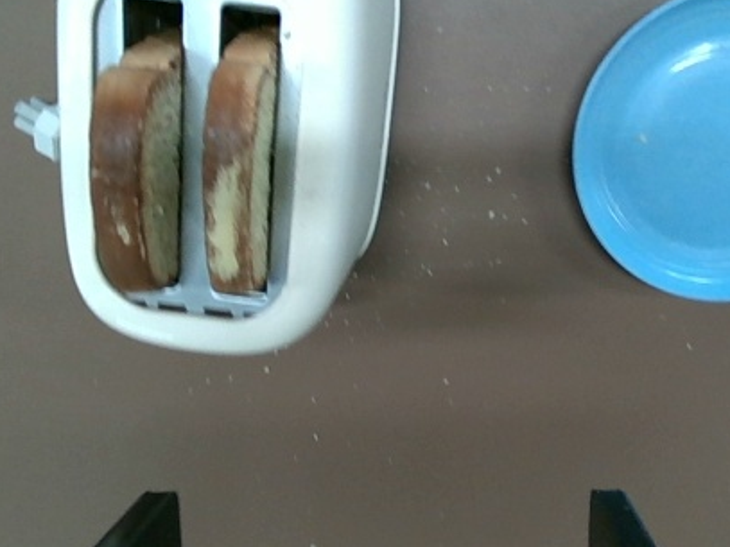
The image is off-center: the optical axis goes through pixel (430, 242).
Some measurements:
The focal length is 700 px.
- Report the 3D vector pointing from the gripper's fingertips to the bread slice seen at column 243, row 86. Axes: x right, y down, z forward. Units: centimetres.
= (-5.9, -12.0, 9.1)
